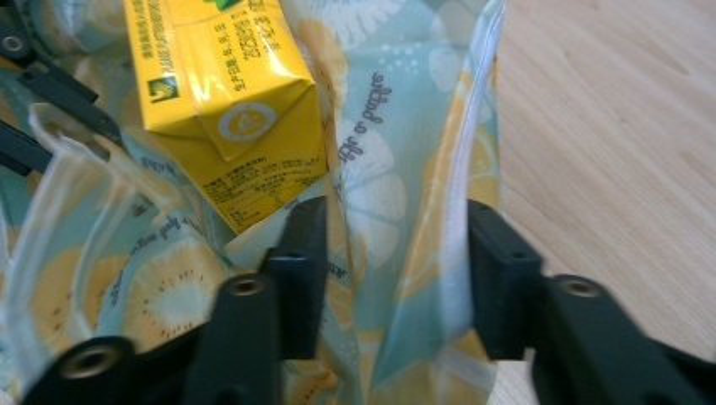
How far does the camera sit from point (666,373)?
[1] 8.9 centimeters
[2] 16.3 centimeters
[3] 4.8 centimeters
[3]
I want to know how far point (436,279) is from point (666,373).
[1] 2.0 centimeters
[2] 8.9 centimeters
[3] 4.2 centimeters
[3]
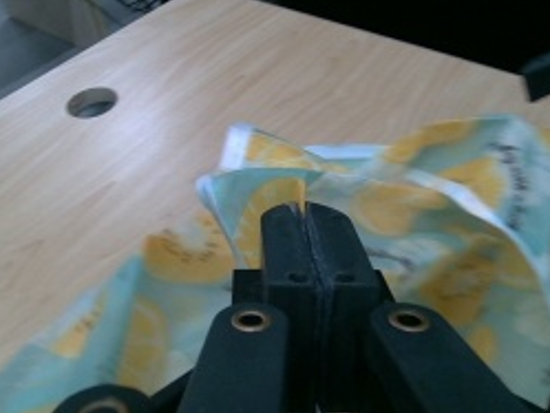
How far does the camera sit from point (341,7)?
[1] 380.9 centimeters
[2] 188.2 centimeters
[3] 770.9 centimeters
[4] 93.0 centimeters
[4]
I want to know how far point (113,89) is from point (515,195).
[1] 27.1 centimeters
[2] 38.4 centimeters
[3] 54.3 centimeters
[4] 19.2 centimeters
[2]
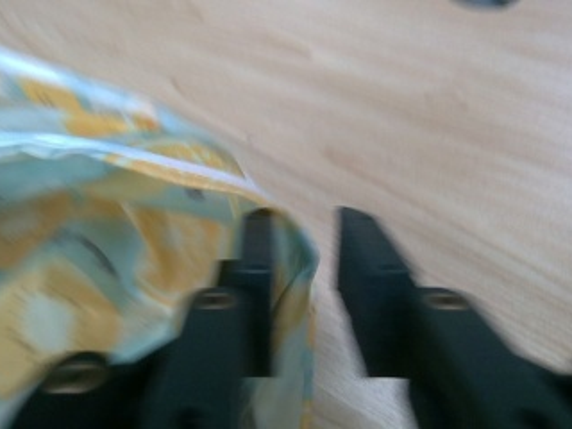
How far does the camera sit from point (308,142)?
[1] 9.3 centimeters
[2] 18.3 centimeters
[2]
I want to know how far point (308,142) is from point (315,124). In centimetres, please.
1.1 centimeters
